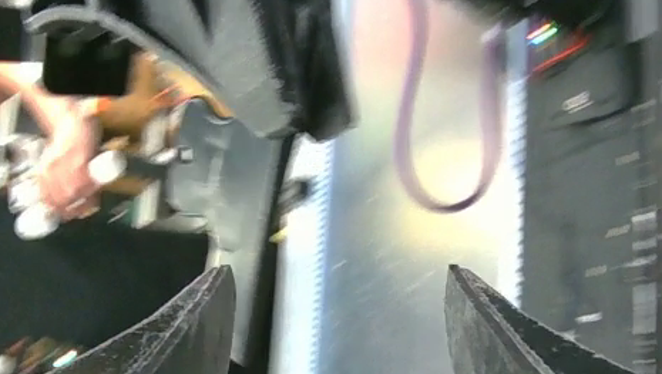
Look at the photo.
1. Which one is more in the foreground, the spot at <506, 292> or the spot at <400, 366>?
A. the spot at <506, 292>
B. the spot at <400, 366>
A
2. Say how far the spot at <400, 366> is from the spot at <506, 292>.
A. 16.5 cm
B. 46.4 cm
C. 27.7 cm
A
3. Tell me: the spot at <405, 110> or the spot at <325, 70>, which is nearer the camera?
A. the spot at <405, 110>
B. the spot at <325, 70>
B
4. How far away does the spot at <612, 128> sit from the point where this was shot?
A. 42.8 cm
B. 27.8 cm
A
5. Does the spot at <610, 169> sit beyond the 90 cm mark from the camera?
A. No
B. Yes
A
